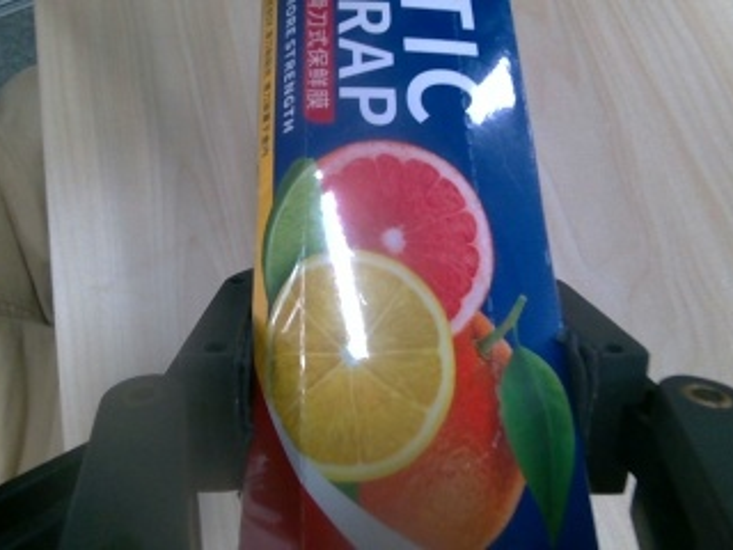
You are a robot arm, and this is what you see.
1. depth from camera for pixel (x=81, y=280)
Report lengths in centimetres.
22 centimetres
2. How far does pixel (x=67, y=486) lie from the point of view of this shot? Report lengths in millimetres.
62 millimetres
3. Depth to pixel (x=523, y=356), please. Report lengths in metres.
0.07 metres
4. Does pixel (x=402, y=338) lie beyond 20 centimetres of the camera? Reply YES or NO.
NO
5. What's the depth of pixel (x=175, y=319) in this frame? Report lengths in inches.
8 inches
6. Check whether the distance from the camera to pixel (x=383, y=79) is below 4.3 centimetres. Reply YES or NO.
NO
